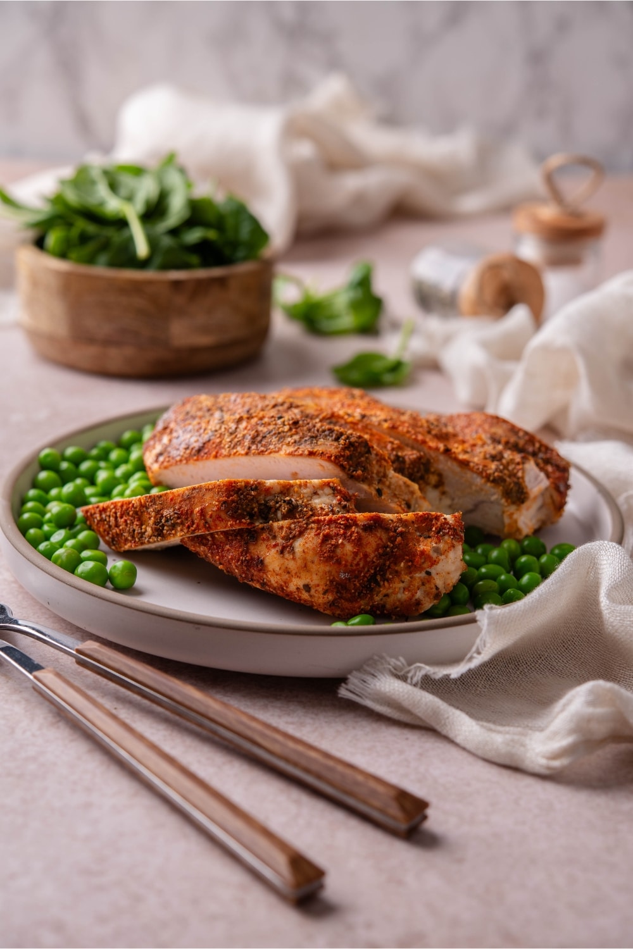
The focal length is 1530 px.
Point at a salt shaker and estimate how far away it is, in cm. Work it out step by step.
Location: (562, 235)
Opposite edges: (554, 312), (566, 153)
Apparent size = √((566 − 554)² + (312 − 153)²) = 159 px
Physical size ≈ 9.2 cm
Depth = focal length × physical size / apparent size = 1530 × 9.2 / 159 = 88.5 cm
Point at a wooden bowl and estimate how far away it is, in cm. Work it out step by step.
Location: (144, 315)
Opposite edges: (20, 307), (269, 321)
Apparent size = √((269 − 20)² + (321 − 307)²) = 249 px
Physical size ≈ 13.0 cm
Depth = focal length × physical size / apparent size = 1530 × 13.0 / 249 = 79.9 cm
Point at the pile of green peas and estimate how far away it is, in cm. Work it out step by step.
Location: (78, 491)
Opposite edges: (59, 565), (129, 429)
Apparent size = √((129 − 59)² + (565 − 429)²) = 153 px
Physical size ≈ 6.4 cm
Depth = focal length × physical size / apparent size = 1530 × 6.4 / 153 = 64.0 cm
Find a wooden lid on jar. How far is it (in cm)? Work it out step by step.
Location: (563, 206)
Opposite edges: (540, 236), (594, 159)
Apparent size = √((594 − 540)² + (236 − 159)²) = 94 px
Physical size ≈ 5.4 cm
Depth = focal length × physical size / apparent size = 1530 × 5.4 / 94 = 87.9 cm
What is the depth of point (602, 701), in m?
0.537
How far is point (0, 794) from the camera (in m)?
0.523
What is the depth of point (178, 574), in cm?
60.1
